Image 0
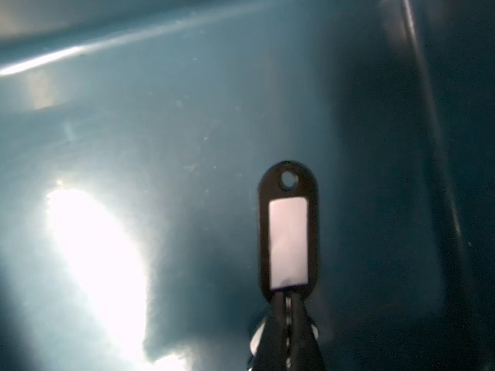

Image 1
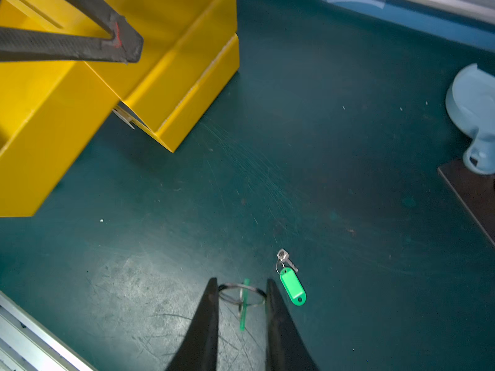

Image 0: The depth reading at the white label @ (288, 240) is 9.4 centimetres.
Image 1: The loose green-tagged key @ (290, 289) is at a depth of 31.1 centimetres.
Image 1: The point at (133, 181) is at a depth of 34.8 centimetres.
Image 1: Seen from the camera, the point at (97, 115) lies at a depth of 19.4 centimetres.
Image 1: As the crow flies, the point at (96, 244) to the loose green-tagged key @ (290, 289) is 31.2 centimetres.
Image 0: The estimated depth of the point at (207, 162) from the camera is 9.6 centimetres.
